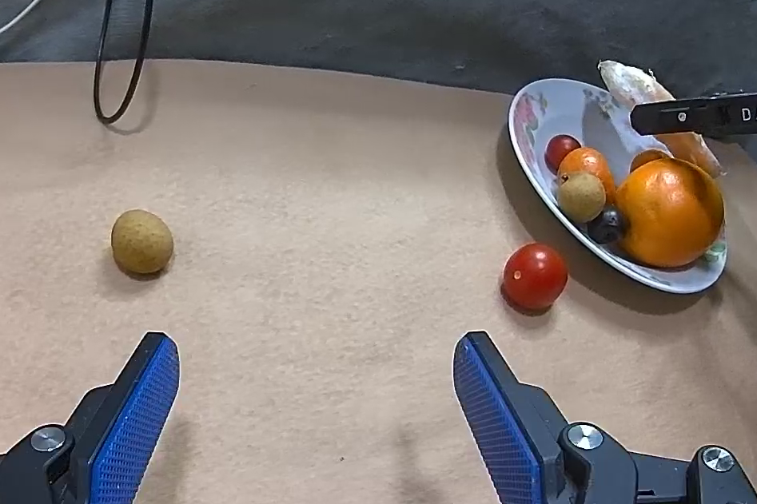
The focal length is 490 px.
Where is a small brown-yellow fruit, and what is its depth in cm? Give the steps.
Position in the image: (141, 240)
Opposite edges: (141, 210), (141, 274)
Size in the image = 274 - 210 = 64 px
Actual size: about 2.6 cm
Depth = focal length * actual size / size in the image = 490 * 2.6 / 64 = 19.9 cm
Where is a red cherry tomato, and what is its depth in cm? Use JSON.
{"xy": [532, 284], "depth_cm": 20.7}
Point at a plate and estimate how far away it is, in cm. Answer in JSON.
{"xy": [550, 107], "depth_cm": 30.6}
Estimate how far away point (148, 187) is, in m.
0.225
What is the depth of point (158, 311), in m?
0.184
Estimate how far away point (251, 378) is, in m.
0.174
